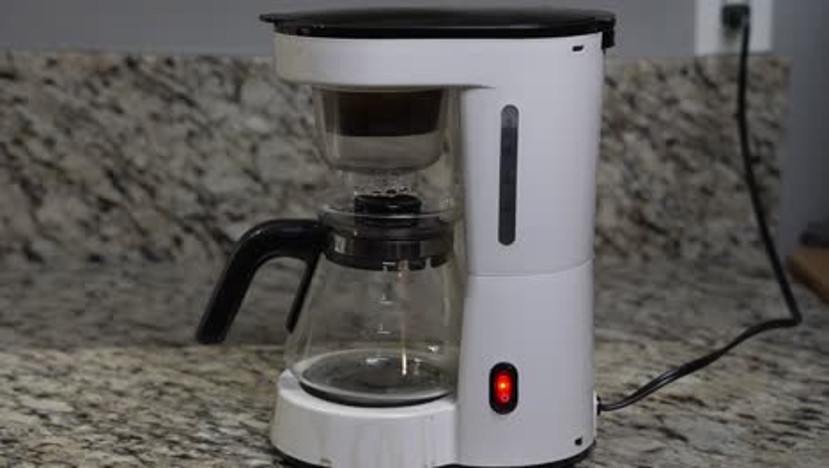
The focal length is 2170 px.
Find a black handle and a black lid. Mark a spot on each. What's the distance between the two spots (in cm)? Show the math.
Black handle: at (248, 265), depth ≈ 136.1 cm
Black lid: at (445, 22), depth ≈ 124.3 cm
Difference across the image ≈ 18.6 cm
Depth difference = 136.1 - 124.3 = 11.8 cm
Straight-line distance = √(difference across the image² + depth difference²) = √(18.6² + 11.8²) = 22.0 cm
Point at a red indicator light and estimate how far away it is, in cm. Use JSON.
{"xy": [503, 389], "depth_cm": 128.7}
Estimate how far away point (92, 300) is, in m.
1.66
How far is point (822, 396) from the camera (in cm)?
144.7
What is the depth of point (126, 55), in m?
1.70
